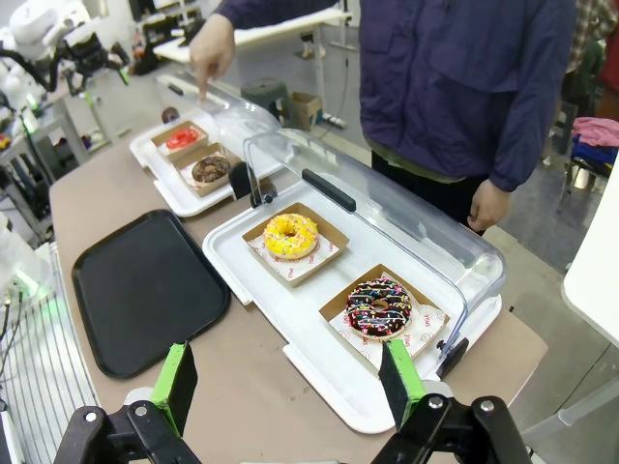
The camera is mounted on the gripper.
Would a coin placed midway between the red-glazed donut at pixel <184, 137> and the yellow donut at pixel <291, 234> be on the left of the yellow donut at pixel <291, 234> in the photo?
Yes
From the point of view of a person staring straight into this camera, is the red-glazed donut at pixel <184, 137> toward their right or left?
Right
Pulled directly away from the camera, would the red-glazed donut at pixel <184, 137> lead the way ahead of the yellow donut at pixel <291, 234>?
Yes
